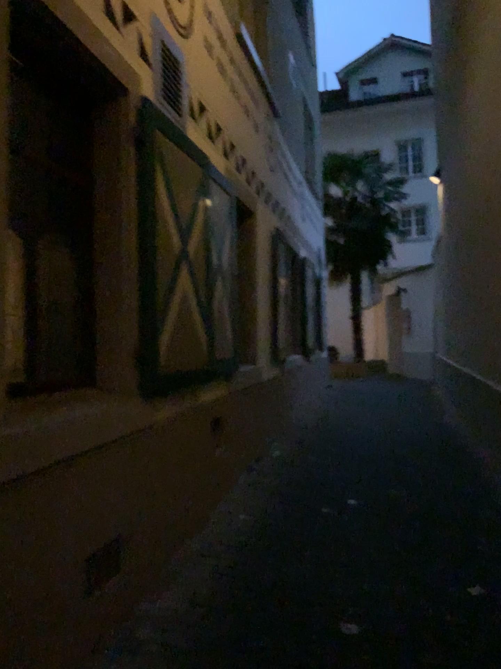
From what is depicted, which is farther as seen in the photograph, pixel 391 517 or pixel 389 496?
pixel 389 496

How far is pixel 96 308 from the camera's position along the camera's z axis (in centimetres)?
278

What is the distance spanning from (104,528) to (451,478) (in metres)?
3.13

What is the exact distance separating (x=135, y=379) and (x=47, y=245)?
0.76 meters

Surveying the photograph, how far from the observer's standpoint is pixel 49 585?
2.00m

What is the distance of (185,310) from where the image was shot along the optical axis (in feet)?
10.8

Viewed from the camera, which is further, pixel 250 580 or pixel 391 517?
pixel 391 517

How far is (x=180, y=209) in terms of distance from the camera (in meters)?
3.26

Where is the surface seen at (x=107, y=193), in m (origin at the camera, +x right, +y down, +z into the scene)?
(-0.71, -0.67, 2.79)

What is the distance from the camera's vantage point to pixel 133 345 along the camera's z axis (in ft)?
9.12

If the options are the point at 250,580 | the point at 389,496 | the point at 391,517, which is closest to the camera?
the point at 250,580

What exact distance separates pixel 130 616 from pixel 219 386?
1.89 metres

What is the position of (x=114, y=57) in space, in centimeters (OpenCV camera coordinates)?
(-63, -126, 261)

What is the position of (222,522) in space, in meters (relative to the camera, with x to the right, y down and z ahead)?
(-0.18, 1.28, 3.66)

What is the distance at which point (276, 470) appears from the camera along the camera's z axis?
4883mm

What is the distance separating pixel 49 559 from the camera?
2004 millimetres

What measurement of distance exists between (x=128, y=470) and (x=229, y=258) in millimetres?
2131

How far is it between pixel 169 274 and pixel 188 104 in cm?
137

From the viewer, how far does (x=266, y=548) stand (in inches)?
129

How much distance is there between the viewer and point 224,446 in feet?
14.5

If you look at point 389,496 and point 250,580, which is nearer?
point 250,580

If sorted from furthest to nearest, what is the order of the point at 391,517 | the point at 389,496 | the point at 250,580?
the point at 389,496 → the point at 391,517 → the point at 250,580

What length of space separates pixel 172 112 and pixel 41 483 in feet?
7.20
